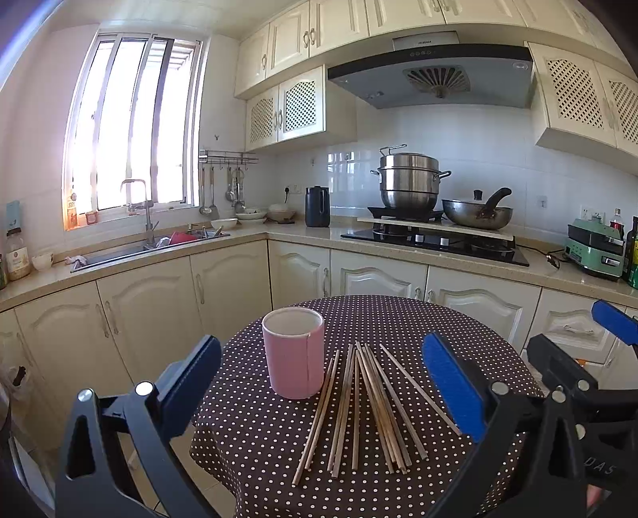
Prompt: Need depth of the upright pink cup seen at column 294, row 352 from the camera. Measure in metres. A rough figure will do.
Response: 0.29 m.

Prompt: Depth of the chopsticks seen at column 377, row 406 from the viewer? Measure in metres. A rough figure will do.
Response: 0.28 m.

Prompt: How far is the chopsticks seen at column 377, row 406 to the upright pink cup seen at column 294, row 352? Measure in metres. A rough figure will do.
Response: 0.13 m.

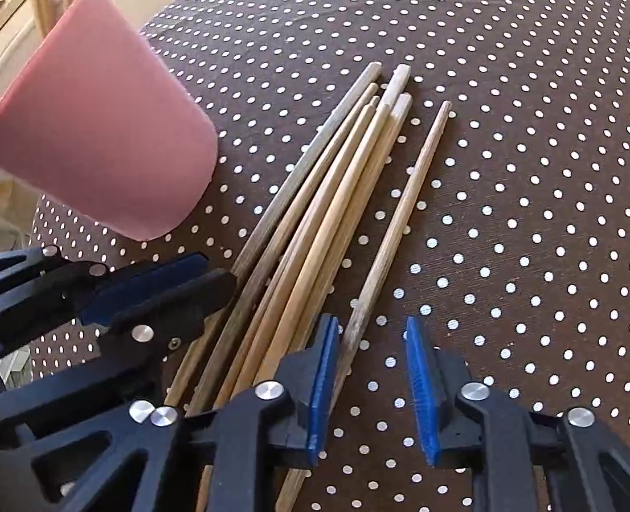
Prompt: Need depth of point column 282, row 114 from the camera. Measure in metres. A rough figure will do.
Response: 0.20 m.

Prompt: Depth of the tablecloth seen at column 569, row 172 from the viewer? Measure in metres. A rough figure will do.
Response: 0.15 m.

Prompt: How far is the chopsticks seen at column 335, row 195 to the cup seen at column 103, row 153? Measure in metres. A rough figure will do.
Response: 0.12 m.

